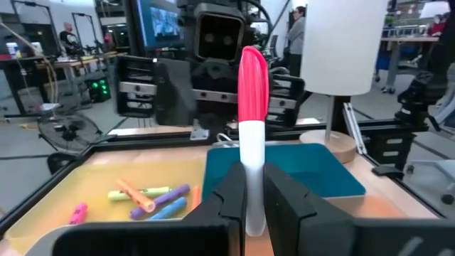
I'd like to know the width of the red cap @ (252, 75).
14 mm
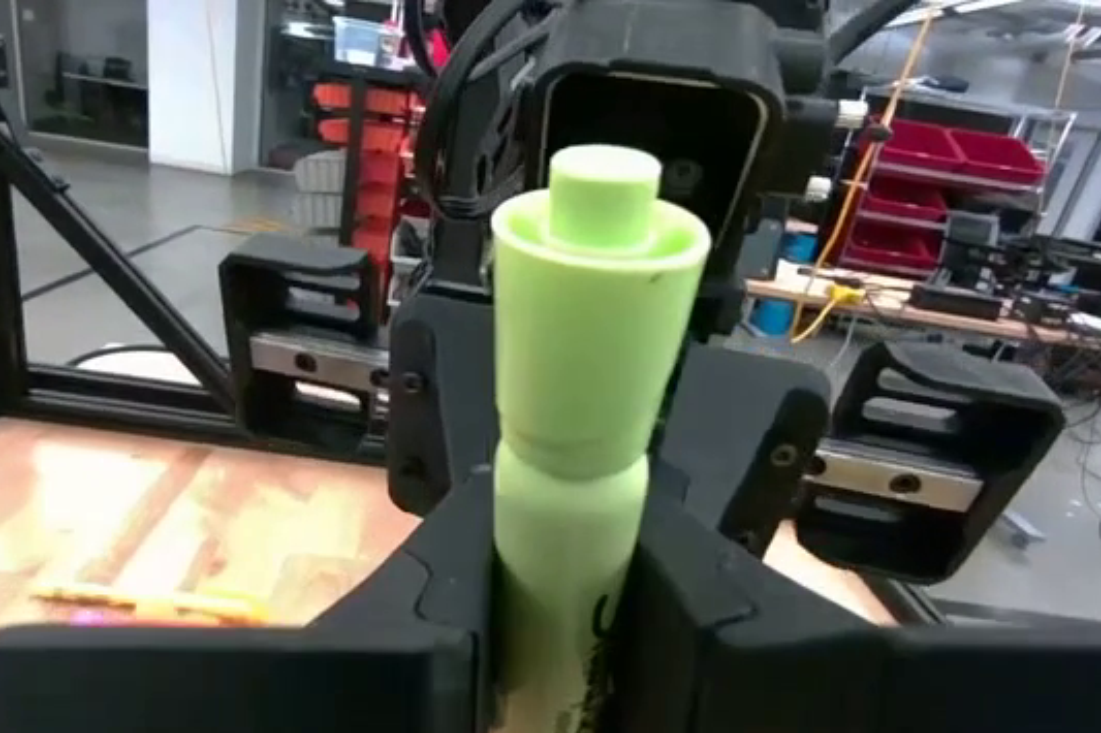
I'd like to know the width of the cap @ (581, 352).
18 mm
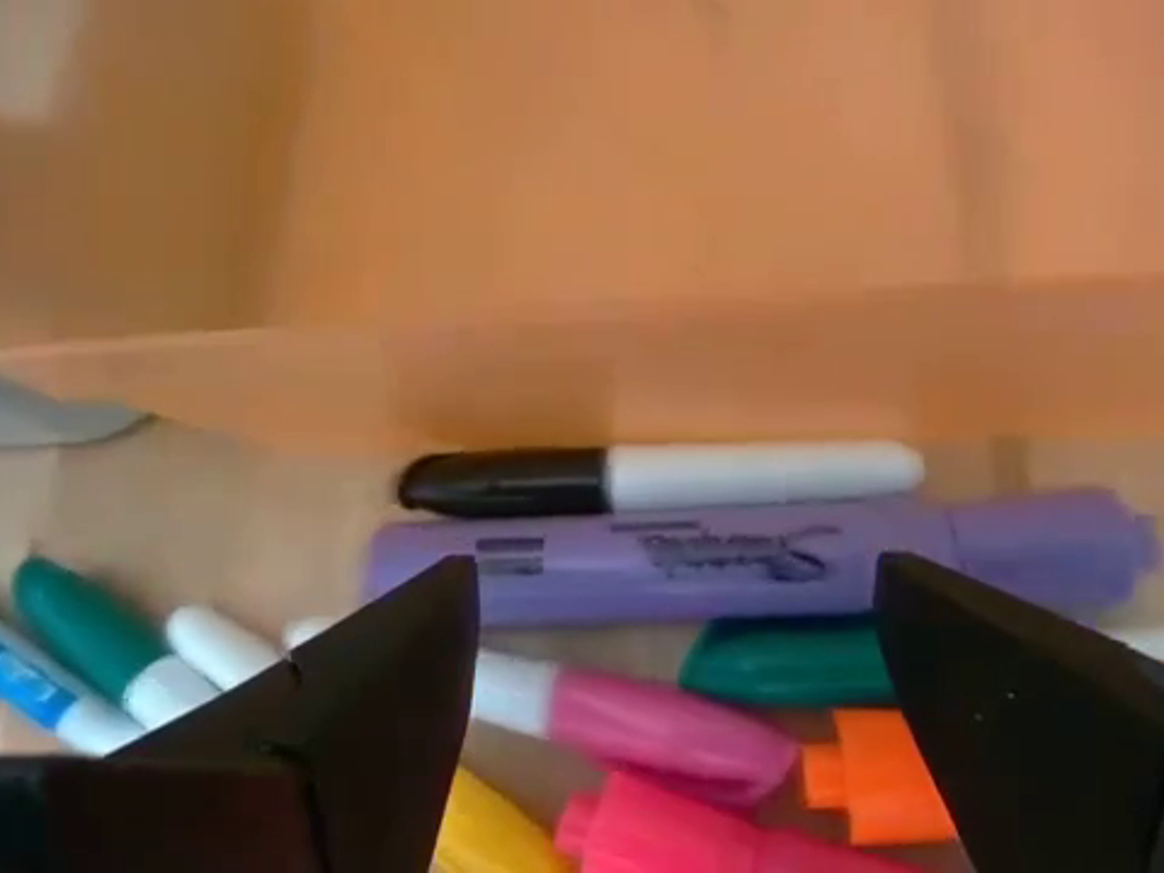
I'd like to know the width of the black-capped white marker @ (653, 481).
10 mm
